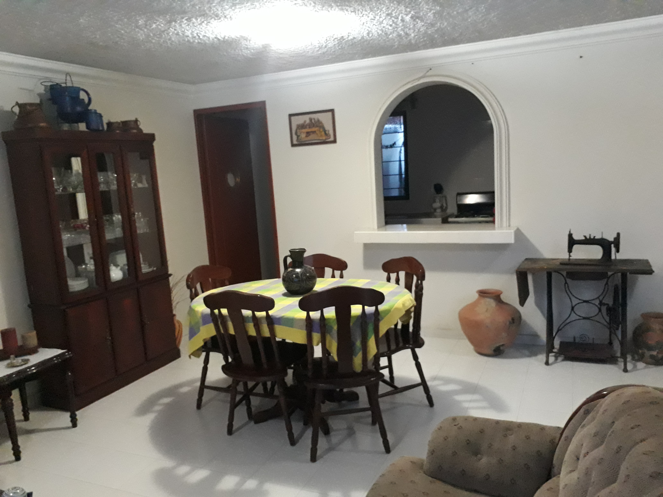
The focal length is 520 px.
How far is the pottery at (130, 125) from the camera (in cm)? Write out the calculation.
Edges: (121, 121), (142, 131)
True span ≈ 19.9 cm
Apparent span = √((142 - 121)² + (131 - 121)²) = 23 px
Depth = focal length · true span / apparent span = 520 · 19.9 / 23 = 449.9 cm
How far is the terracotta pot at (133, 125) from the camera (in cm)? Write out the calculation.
Edges: (123, 130), (142, 130)
True span ≈ 15.9 cm
Apparent span = 142 - 123 = 19 px
Depth = focal length · true span / apparent span = 520 · 15.9 / 19 = 435.2 cm
